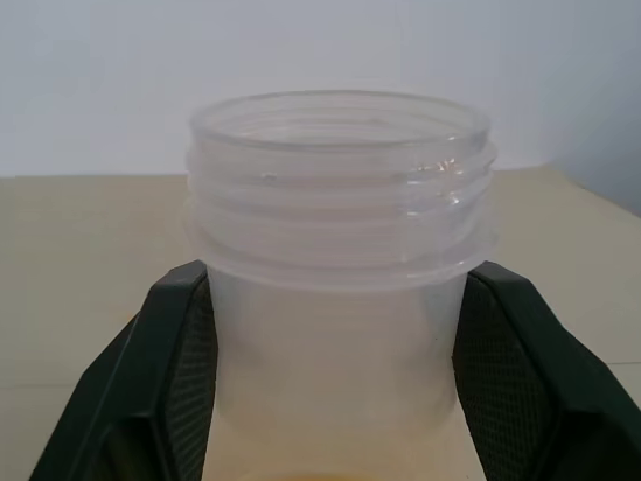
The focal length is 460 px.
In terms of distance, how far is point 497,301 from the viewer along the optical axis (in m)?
0.070

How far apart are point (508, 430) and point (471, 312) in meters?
0.019

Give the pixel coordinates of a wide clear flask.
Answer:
(340, 197)

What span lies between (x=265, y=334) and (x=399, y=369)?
23 mm

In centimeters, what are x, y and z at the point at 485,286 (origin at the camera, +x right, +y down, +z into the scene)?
(2.6, 0.7, 7.4)

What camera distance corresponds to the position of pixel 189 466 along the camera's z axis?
66 millimetres

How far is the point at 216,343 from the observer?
8.0cm

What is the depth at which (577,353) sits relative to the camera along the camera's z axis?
63mm

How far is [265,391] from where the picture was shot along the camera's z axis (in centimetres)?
8.1

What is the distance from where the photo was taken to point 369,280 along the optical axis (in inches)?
2.78

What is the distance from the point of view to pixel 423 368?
0.079m

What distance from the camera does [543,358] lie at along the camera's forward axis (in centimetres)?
6.2

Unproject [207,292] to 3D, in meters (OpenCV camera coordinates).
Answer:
(-0.019, 0.009, 0.076)

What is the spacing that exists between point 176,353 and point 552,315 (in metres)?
0.054
